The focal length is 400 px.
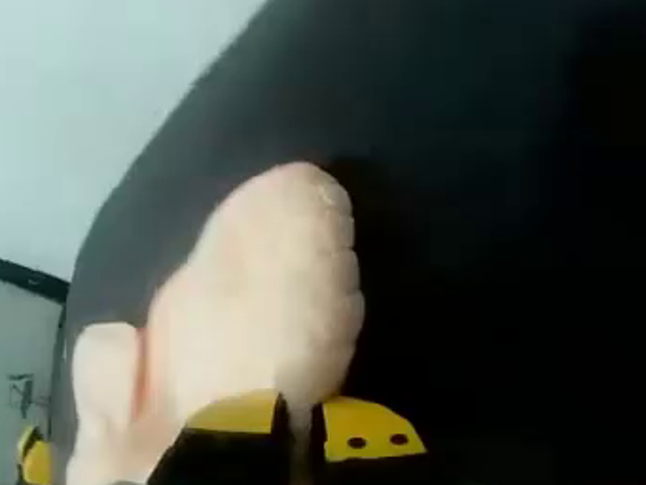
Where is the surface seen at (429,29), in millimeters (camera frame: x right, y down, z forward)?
(53, -103, 171)

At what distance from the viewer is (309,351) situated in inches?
4.66

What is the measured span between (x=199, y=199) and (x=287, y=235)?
0.621 ft

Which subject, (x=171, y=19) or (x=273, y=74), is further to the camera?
(x=171, y=19)

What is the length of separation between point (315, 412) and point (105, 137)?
57.4 cm

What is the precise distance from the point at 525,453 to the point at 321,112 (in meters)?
0.194

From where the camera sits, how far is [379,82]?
18.8cm

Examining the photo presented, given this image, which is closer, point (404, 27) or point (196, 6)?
point (404, 27)

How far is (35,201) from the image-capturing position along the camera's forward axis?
0.622 m

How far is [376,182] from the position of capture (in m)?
0.169

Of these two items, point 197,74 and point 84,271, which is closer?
point 197,74

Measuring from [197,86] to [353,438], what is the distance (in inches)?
17.84

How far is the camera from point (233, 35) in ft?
1.368

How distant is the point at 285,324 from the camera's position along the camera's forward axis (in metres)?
0.128

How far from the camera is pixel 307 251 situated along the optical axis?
13.4 cm

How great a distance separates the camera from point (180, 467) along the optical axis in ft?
0.236

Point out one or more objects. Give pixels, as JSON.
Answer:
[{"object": "towel", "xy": [252, 302]}]

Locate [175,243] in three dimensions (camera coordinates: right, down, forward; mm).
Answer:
(-123, 2, 318)
